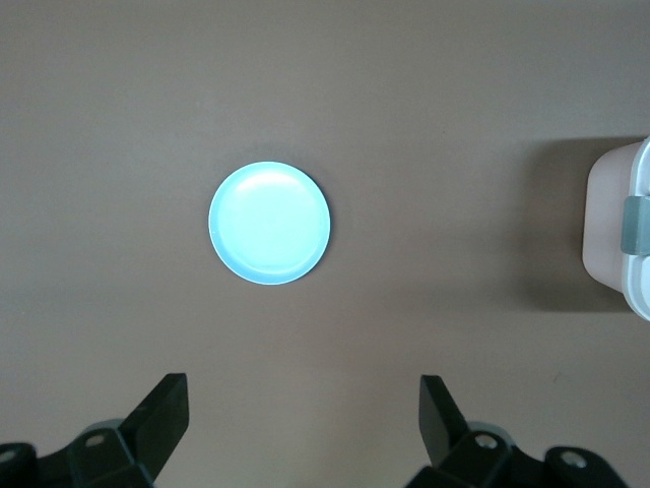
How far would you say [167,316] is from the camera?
64.8 centimetres

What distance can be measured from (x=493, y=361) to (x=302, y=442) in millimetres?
342

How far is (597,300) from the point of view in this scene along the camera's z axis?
0.592m

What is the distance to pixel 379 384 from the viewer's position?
63.7 centimetres

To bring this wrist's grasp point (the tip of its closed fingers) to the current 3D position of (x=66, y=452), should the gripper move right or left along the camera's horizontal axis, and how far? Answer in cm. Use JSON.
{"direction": "left", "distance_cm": 5.8}

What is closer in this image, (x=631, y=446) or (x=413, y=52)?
(x=413, y=52)

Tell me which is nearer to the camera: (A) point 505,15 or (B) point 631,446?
(A) point 505,15

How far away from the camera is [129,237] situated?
0.632m

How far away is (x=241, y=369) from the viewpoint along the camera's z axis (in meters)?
0.651

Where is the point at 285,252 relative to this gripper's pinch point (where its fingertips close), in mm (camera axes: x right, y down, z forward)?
(-55, -56, 448)

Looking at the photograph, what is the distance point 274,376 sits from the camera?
2.128ft

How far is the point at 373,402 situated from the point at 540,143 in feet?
1.549

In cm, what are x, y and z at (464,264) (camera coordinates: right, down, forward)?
(20.8, 2.5, 59.9)

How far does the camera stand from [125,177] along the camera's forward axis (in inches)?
24.33

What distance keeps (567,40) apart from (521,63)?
0.218 feet

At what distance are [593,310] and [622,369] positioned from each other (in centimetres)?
10.6

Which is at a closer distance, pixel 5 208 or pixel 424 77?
pixel 424 77

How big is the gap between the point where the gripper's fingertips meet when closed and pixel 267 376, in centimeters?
51.6

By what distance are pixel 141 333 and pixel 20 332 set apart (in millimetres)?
218

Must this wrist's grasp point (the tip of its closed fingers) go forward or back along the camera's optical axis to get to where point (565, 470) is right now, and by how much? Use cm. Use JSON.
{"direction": "back", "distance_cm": 7.2}

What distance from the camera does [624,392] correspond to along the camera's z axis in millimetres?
610

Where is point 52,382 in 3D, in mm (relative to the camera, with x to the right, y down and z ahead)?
(-482, 235, 681)

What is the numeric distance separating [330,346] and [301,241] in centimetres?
17.6

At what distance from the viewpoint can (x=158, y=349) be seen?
25.86 inches

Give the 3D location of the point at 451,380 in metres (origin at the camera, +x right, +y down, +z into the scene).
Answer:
(0.197, 0.212, 0.628)
